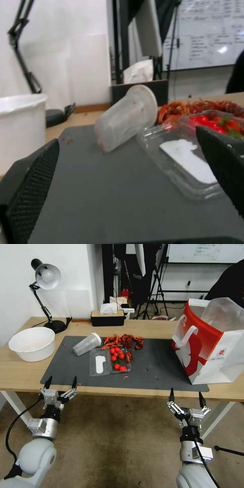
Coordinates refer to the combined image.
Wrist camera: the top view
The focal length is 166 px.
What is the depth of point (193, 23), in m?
2.31
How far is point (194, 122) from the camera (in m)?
0.35
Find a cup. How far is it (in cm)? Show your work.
Location: (126, 120)
Endpoints: (95, 134), (155, 98)
Span in the image = sqrt((155 - 95)^2 + (134 - 98)^2) = 70 px
Actual span: about 15.7 cm
Depth = focal length * actual span / span in the image = 166 * 15.7 / 70 = 37.2 cm
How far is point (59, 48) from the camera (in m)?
0.69
